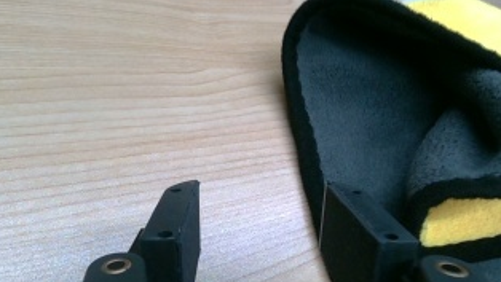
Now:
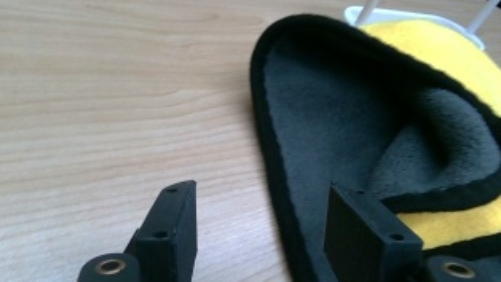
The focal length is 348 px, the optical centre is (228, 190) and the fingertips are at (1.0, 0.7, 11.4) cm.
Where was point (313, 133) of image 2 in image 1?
[346, 116]
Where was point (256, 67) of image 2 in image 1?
[288, 45]
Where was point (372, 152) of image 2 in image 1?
[409, 138]
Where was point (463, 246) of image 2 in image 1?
out of view
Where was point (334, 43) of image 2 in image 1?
[373, 21]
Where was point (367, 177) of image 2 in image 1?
[406, 163]
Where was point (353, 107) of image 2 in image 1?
[390, 90]
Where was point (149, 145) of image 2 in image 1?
[177, 123]
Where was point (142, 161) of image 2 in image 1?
[171, 139]
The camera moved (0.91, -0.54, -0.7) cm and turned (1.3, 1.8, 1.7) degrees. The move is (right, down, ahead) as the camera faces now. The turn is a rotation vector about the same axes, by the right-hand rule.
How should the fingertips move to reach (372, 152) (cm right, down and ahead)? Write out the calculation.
Same point in image 1: (409, 138)
Lens distortion: small
Corrected for the turn = (409, 138) rotated by (-1.3, -1.8, -1.7) degrees = (393, 142)
Shift in x = 393 - 372 = 21 px
Pixels from centre = 393 - 228 = 165 px
Depth = (focal length * move right - pixels from centre * move ahead) / shift = (348 * 0.91 - 165 * (-0.7)) / 21 = (316.68 - (-115.5)) / 21 = 432.18 / 21 = 20.6 cm
Right of the camera = (x - centre x) * depth / focal length = (372 - 228) * 20.6 / 348 = 8.5 cm
Down from the camera = (y - centre y) * depth / focal length = (152 - 190) * 20.6 / 348 = -2.2 cm
Offset = (right, down, depth) - fingertips = (8.5, -2.2, 20.6) - (1.0, 0.7, 11.4) = (7.5, -2.9, 9.2) cm
Would the fingertips close on that exact spot? no
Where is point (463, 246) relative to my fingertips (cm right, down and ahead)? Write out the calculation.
Same point in image 1: out of view, so can't triangulate
Depth by eye ≈ 17.1 cm
Right of the camera ≈ 11.7 cm
Down from the camera ≈ 2.8 cm
Offset = (right, down, depth) - fingertips = (11.7, 2.8, 17.1) - (1.0, 0.7, 11.4) = (10.7, 2.1, 5.7) cm
Would the fingertips close on that exact spot? no
